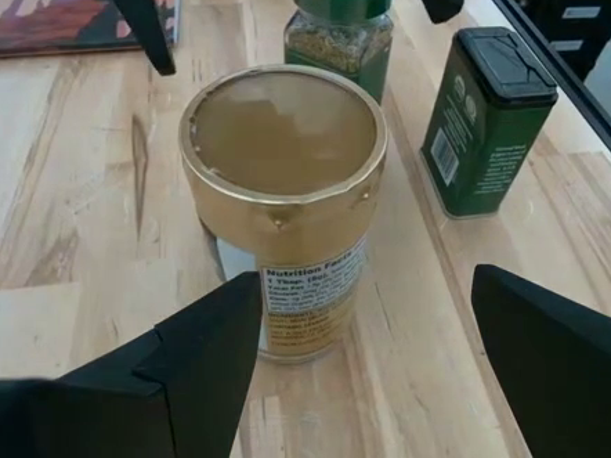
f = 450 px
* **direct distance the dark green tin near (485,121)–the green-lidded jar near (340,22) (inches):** 3.1
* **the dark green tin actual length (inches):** 3.8
